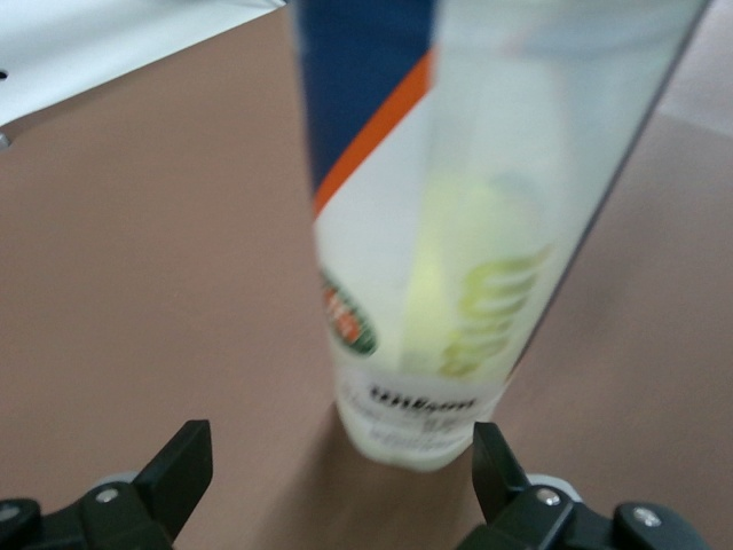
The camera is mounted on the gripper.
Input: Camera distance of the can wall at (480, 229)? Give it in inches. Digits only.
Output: 3.7
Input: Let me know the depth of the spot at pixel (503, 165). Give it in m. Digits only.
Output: 0.084
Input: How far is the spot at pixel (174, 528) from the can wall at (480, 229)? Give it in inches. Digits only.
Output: 4.3
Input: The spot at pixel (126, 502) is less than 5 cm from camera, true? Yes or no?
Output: No.
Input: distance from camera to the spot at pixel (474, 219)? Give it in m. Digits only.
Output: 0.093
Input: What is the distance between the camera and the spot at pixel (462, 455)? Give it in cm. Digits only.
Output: 21.4
